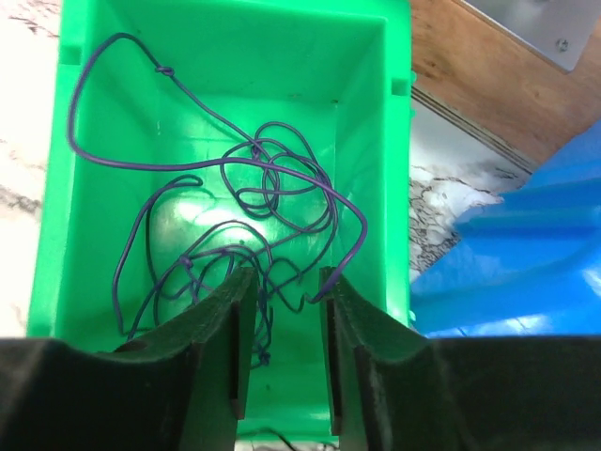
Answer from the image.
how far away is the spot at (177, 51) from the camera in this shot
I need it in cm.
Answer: approx. 15.4 cm
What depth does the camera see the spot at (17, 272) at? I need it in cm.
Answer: approx. 18.2 cm
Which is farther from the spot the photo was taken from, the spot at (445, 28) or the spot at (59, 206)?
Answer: the spot at (445, 28)
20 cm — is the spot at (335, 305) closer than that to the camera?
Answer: yep
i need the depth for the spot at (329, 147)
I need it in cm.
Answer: approx. 20.2 cm
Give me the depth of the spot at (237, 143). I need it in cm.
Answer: approx. 19.6 cm
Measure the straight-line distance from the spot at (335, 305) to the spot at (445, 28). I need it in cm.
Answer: approx. 19.0 cm
